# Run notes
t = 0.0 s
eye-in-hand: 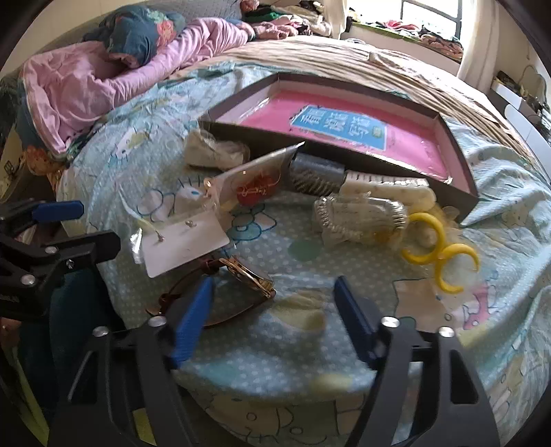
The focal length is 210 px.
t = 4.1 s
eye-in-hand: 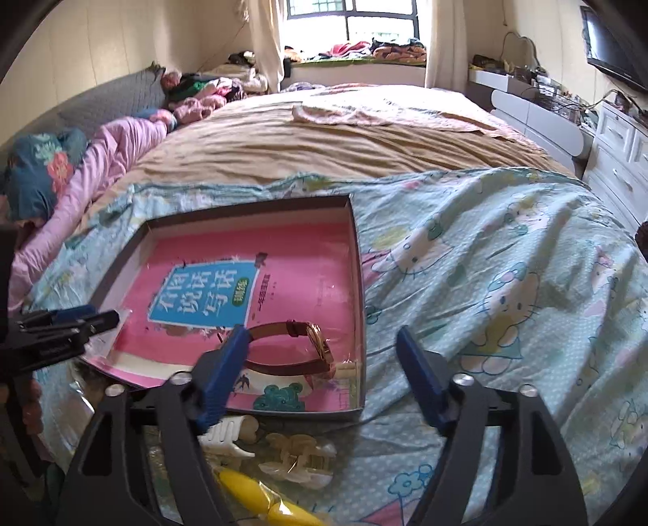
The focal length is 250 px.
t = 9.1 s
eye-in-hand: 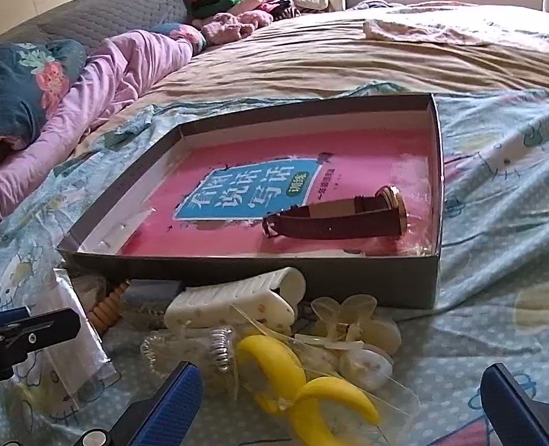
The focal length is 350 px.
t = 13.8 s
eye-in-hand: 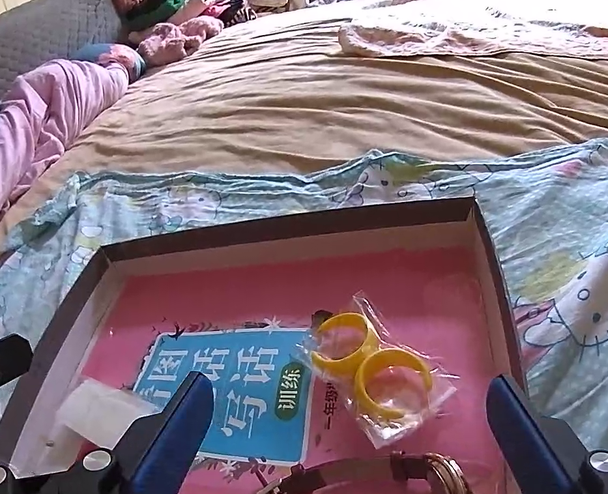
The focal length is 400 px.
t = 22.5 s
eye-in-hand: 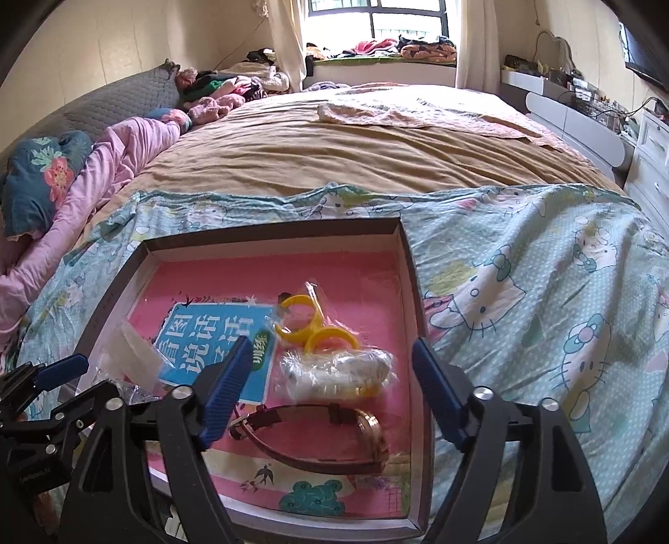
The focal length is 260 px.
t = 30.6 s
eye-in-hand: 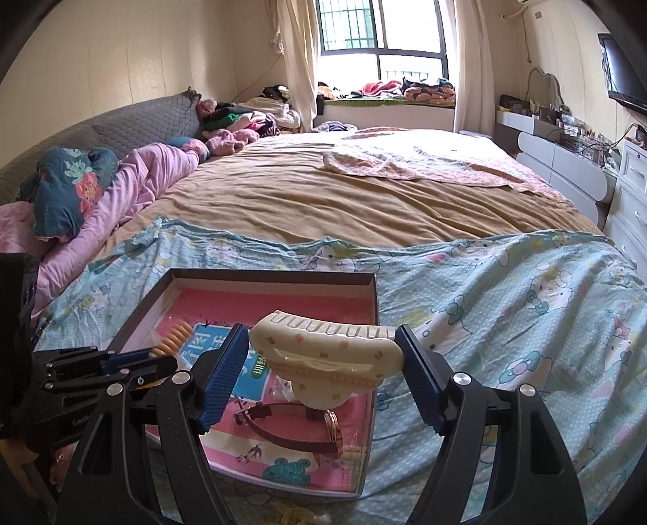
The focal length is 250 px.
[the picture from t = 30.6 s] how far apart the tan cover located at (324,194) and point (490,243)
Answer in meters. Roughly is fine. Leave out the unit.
0.38
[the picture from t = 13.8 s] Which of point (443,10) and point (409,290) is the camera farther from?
point (443,10)
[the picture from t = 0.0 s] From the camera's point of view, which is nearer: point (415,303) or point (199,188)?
point (415,303)
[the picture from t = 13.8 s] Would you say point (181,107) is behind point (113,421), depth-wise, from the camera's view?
Yep.
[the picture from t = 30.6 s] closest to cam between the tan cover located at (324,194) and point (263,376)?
point (263,376)
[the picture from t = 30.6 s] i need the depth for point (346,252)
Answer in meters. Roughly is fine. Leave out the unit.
0.36
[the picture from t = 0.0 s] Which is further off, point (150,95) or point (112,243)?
point (150,95)
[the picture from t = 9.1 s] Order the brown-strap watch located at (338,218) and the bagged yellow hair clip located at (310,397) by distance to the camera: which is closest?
bagged yellow hair clip
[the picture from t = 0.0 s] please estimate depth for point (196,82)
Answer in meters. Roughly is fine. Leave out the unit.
0.44
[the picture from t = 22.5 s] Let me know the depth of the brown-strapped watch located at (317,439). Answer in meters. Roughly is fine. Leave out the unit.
0.13
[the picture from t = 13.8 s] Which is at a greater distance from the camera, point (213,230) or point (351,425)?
point (213,230)
